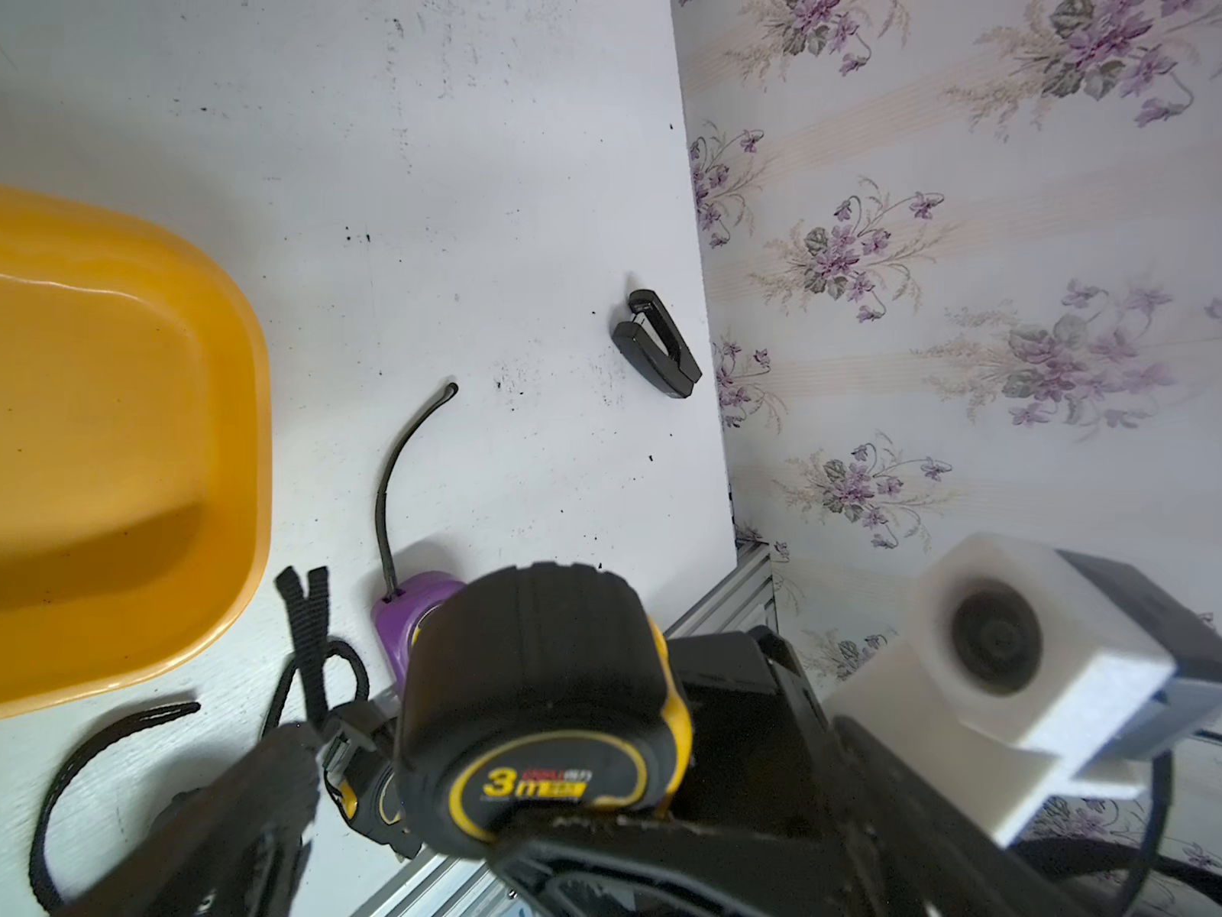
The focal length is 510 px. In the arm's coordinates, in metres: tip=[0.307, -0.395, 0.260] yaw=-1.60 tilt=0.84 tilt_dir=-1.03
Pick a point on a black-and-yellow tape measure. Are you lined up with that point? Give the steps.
Black-and-yellow tape measure: at (544, 699)
Where the gripper would land if it went straight down: (253, 532)
Offset right in the picture ≈ -0.004 m
Offset up in the picture ≈ 0.009 m, after correcting for the viewing angle (in raw pixels, the point is below the landing spot)
Picture right, in the arm's axes = (cos(yaw), sin(yaw)) = (cos(-1.60), sin(-1.60)) = (-0.029, -1.000)
Picture up, in the arm's axes = (-sin(yaw), cos(yaw)) = (1.000, -0.029)
Move = offset right · picture right + offset up · picture up = -0.004 · (-0.029, -1.000) + 0.009 · (1.000, -0.029) = (0.009, 0.004) m
Target = tip + move = (0.307, -0.395) + (0.009, 0.004) = (0.316, -0.391) m
Distance to move = √(0.009² + 0.004²) = 0.010 m
Lined up (within 0.02 m)? 0.010 < 0.02, so yes
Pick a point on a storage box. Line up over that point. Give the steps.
Storage box: at (43, 414)
Where the gripper would land if it went straight down: (253, 532)
Offset right in the picture ≈ -0.077 m
Offset up in the picture ≈ 0.059 m
Picture right, in the arm's axes = (cos(yaw), sin(yaw)) = (cos(-1.60), sin(-1.60)) = (-0.029, -1.000)
Picture up, in the arm's axes = (-sin(yaw), cos(yaw)) = (1.000, -0.029)
Move = offset right · picture right + offset up · picture up = -0.077 · (-0.029, -1.000) + 0.059 · (1.000, -0.029) = (0.061, 0.075) m
Target = tip + move = (0.307, -0.395) + (0.061, 0.075) = (0.368, -0.320) m
Distance to move = √(0.061² + 0.075²) = 0.097 m
Lined up to begin with (within 0.02 m)? 0.097 ≥ 0.02, so no
